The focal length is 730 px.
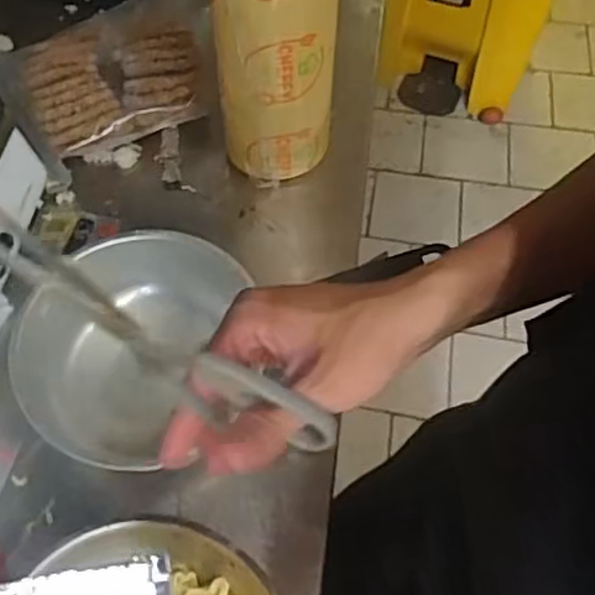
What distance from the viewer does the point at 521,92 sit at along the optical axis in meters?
1.767

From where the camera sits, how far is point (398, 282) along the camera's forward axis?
38.1cm

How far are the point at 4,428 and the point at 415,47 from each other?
1.401 meters

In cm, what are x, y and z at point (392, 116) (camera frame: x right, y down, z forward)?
(21.8, -43.2, 171.9)

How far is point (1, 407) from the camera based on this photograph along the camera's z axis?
595 millimetres

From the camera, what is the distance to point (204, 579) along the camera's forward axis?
49.9 cm

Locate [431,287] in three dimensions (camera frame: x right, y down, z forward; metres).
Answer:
(0.064, -0.007, 0.373)

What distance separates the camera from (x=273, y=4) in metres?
0.520

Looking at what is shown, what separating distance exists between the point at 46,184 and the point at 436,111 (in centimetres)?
128.1

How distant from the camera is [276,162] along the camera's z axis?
0.677 meters

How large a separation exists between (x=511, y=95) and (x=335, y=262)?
1224 millimetres

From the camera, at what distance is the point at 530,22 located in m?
1.546

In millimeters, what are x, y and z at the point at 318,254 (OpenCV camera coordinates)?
(17, -43, 684)

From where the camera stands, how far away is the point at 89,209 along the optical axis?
703mm

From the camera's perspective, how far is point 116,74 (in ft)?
2.323
